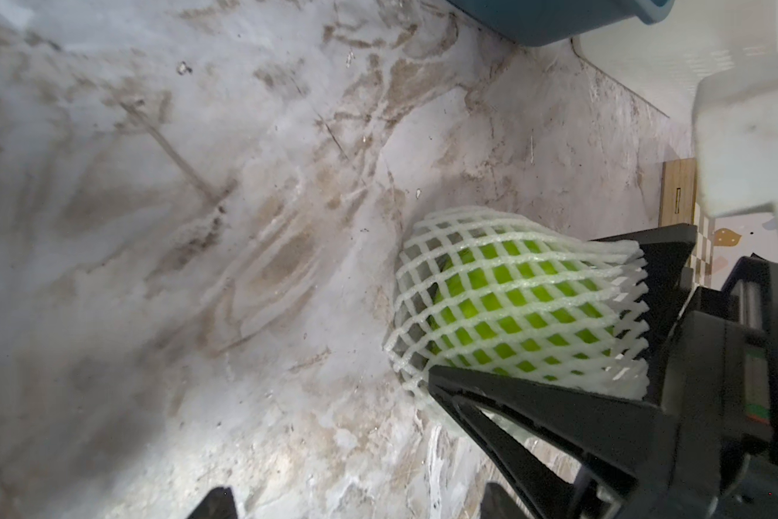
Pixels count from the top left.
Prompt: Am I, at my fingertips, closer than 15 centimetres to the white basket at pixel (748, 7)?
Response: no

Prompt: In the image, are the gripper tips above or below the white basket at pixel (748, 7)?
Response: below

